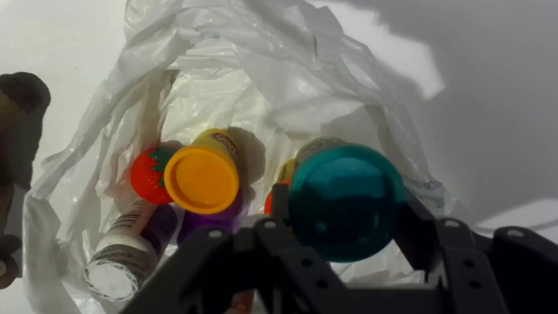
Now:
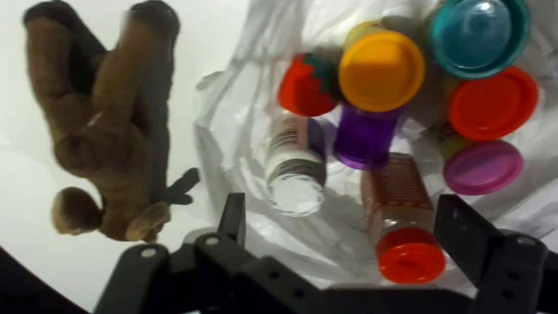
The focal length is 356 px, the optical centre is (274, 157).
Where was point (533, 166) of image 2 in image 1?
[361, 279]
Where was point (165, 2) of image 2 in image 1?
[37, 77]
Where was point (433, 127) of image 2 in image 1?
hidden
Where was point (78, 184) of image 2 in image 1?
out of view
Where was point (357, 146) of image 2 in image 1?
hidden
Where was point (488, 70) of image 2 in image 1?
hidden
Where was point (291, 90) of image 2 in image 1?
[134, 177]
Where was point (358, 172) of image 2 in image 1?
hidden
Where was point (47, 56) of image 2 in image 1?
out of view
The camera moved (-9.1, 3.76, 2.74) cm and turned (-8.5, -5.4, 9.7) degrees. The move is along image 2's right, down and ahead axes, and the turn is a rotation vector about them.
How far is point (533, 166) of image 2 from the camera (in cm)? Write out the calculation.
In image 1: (361, 279)
Lens distortion: small
Without the rotation = (361, 279) rotated by (8.5, 5.4, -9.7) degrees = (409, 207)
Disparity in x = 409 − 533 = -124 px
Pixels from centre = 409 − 274 = 135 px
Depth = (focal length × move right − pixels from centre × move ahead) / disparity = (356 × (-9.1) − 135 × 2.74) / (-124) = (-3239.6 − 369.9) / (-124) = -3609.5 / (-124) = 29.1 cm
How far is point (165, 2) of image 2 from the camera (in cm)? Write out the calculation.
In image 1: (37, 77)
Lens distortion: small
Without the rotation = (37, 77) rotated by (8.5, 5.4, -9.7) degrees = (61, 64)
Disparity in x = 61 − 165 = -104 px
Pixels from centre = 61 − 274 = -213 px
Depth = (focal length × move right − pixels from centre × move ahead) / disparity = (356 × (-9.1) − (-213) × 2.74) / (-104) = (-3239.6 − (-583.62)) / (-104) = -2655.98 / (-104) = 25.5 cm
